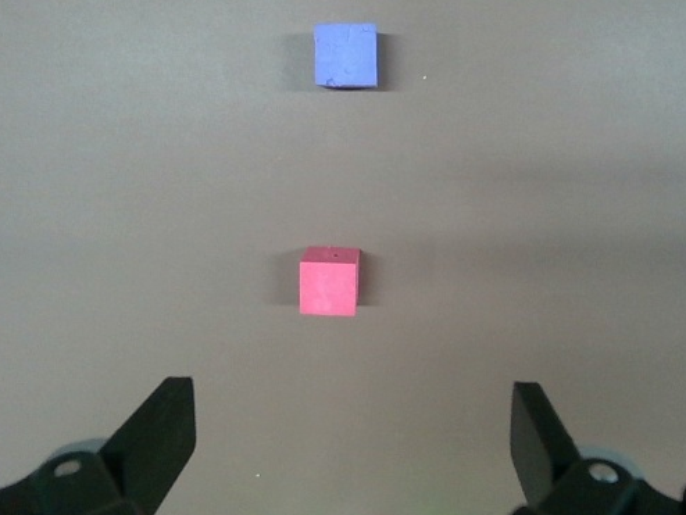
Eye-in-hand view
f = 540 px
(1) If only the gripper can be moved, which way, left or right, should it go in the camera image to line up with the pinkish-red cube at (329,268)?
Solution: left
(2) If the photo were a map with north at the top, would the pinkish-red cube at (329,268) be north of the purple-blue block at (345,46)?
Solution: no
